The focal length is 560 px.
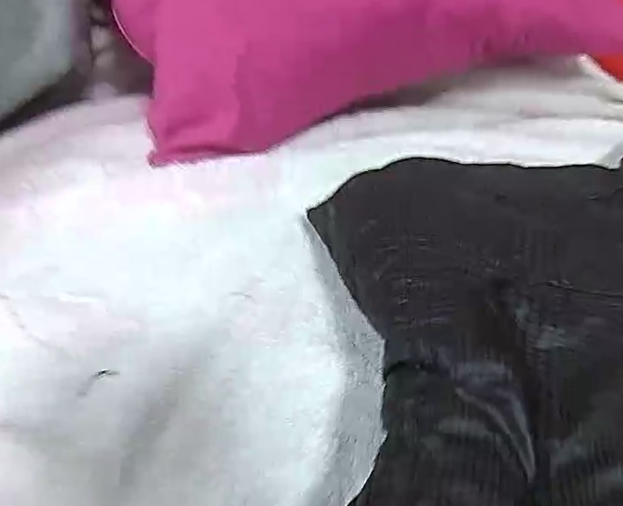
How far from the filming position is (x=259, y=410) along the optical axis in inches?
8.02

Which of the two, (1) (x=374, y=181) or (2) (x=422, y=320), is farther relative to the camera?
(1) (x=374, y=181)

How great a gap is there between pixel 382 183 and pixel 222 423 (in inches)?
5.60

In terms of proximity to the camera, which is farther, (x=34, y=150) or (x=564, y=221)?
(x=34, y=150)

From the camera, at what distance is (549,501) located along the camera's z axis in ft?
0.453

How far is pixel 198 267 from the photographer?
272 mm

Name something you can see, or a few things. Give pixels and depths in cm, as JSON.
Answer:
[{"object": "white bed", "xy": [2, 370], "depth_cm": 22.4}]

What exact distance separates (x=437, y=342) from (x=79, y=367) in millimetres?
149

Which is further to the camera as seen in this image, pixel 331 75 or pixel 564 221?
pixel 331 75

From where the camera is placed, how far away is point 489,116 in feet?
1.408

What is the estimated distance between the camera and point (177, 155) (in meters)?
0.356

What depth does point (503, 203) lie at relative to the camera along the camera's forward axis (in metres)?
0.282

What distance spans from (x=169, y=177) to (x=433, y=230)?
6.80 inches

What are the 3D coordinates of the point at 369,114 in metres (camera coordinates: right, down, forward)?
(0.039, -0.105, 0.409)

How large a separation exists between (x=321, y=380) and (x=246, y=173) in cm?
16.4

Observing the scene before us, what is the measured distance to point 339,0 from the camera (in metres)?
0.347

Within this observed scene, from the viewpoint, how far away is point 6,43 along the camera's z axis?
0.386 metres

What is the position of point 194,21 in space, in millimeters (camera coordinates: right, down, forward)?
(-83, -160, 354)
